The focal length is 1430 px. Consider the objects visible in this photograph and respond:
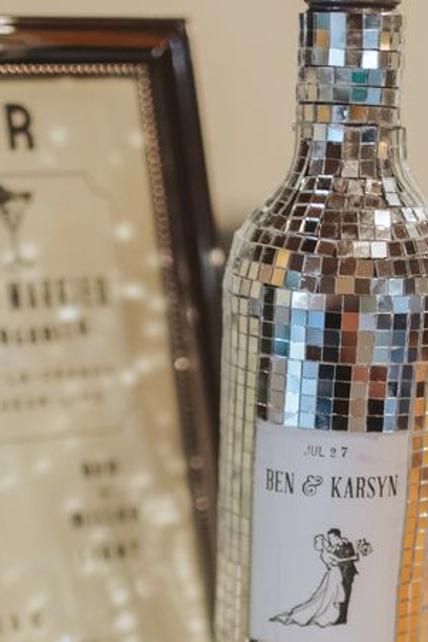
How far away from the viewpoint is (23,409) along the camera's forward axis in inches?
30.1

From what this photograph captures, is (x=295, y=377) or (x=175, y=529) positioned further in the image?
(x=175, y=529)

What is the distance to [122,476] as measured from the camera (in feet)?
2.58

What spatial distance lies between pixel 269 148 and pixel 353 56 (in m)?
0.64

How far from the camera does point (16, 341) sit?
0.77 m

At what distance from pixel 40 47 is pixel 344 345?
0.25 metres

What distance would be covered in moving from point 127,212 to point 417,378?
8.5 inches

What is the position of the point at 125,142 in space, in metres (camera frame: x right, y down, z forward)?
(-0.05, -0.10, 0.81)

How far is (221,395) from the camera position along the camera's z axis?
74 cm

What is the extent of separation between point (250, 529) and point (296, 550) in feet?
0.10

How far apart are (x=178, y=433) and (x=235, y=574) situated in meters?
0.13

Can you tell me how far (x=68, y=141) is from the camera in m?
0.79

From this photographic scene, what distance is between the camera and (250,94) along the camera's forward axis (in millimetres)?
1308

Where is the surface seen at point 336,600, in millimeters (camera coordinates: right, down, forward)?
(57, 129, 661)

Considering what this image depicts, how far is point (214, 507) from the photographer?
803 millimetres

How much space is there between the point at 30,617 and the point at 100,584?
44 millimetres

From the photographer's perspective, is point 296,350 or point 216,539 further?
point 216,539

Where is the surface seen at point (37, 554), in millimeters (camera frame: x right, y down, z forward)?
(-94, 125, 757)

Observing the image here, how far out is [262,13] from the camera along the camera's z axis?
1276 millimetres

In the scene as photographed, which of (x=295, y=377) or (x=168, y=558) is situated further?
(x=168, y=558)

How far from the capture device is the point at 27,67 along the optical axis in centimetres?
78
